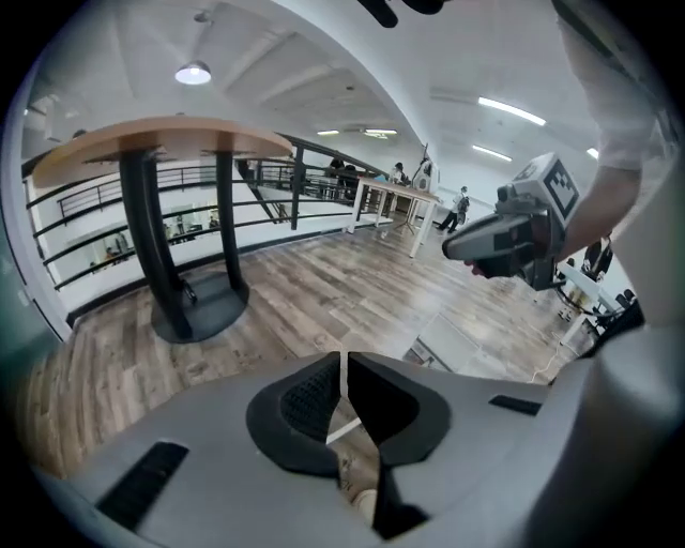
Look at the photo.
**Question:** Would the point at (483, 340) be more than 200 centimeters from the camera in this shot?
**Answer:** No

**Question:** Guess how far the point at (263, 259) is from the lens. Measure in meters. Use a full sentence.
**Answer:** From the viewpoint of this photo, the point at (263, 259) is 1.195 meters away.

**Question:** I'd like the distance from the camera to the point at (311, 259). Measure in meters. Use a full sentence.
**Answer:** Looking through the camera, the point at (311, 259) is about 1.345 meters away.

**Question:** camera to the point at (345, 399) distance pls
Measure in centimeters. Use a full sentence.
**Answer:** Seen from the camera, the point at (345, 399) lies at a depth of 49.7 centimeters.

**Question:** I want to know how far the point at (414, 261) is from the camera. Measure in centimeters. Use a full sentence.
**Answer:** Relative to the camera, the point at (414, 261) sits at a depth of 179.6 centimeters.

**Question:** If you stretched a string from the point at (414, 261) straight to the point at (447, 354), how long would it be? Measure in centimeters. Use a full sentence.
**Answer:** The distance separating the point at (414, 261) and the point at (447, 354) is roughly 135.3 centimeters.

